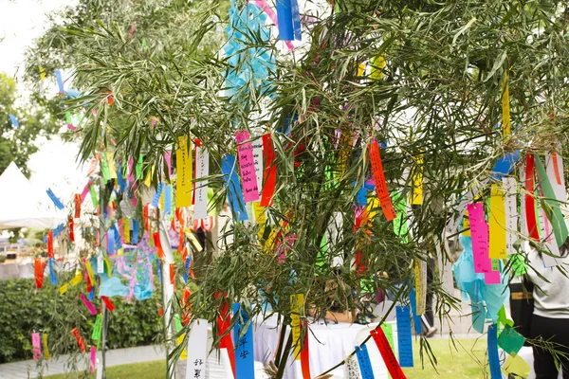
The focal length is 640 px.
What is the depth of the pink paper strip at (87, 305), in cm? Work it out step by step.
Endpoints: (80, 293), (96, 314)
True span ≈ 18.3 cm
Span in pixels = √((96 − 80)² + (314 − 293)²) = 26 px
Depth = focal length × true span ÷ span in pixels = 640 × 18.3 ÷ 26 = 450.5 cm
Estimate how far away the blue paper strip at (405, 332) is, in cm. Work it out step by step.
Endpoints: (403, 306), (406, 367)
True span ≈ 19.5 cm
Span in pixels = √((406 − 403)² + (367 − 306)²) = 61 px
Depth = focal length × true span ÷ span in pixels = 640 × 19.5 ÷ 61 = 204.6 cm
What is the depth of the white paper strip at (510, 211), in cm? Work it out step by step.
Endpoints: (509, 177), (512, 253)
True span ≈ 20.0 cm
Span in pixels = √((512 − 509)² + (253 − 177)²) = 76 px
Depth = focal length × true span ÷ span in pixels = 640 × 20.0 ÷ 76 = 168.4 cm
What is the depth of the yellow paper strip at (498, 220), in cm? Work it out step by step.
Endpoints: (496, 183), (498, 259)
True span ≈ 19.3 cm
Span in pixels = √((498 − 496)² + (259 − 183)²) = 76 px
Depth = focal length × true span ÷ span in pixels = 640 × 19.3 ÷ 76 = 162.5 cm
